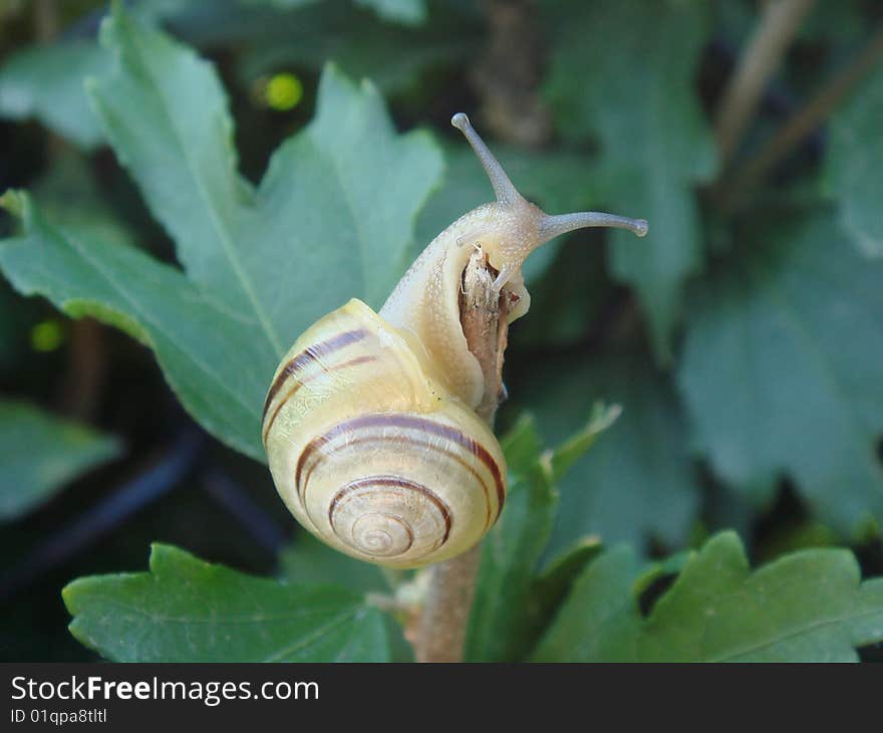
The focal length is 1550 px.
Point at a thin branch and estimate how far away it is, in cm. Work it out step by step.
Pixel: (466, 564)
Opposite edges: (442, 661), (484, 257)
Size in pixels = √((484 - 442)² + (661 - 257)²) = 406 px
Real size ≈ 3.3 cm
Depth = focal length · real size / size in pixels = 1550 · 3.3 / 406 = 12.6 cm
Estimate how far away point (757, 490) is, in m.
0.186
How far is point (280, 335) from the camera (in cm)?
13.6
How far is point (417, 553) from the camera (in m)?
0.115
